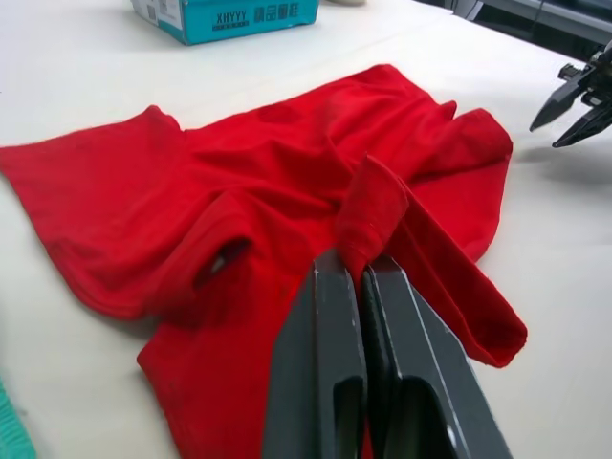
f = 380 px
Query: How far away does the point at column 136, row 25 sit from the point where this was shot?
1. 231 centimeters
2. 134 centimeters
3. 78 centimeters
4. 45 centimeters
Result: 4.
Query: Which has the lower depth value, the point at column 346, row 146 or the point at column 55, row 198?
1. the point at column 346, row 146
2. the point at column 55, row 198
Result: 2.
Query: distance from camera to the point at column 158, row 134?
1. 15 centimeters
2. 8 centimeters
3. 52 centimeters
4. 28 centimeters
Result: 4.
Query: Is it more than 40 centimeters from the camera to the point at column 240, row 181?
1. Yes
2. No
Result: 2.
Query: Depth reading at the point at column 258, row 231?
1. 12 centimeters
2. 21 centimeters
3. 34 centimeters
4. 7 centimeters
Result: 2.
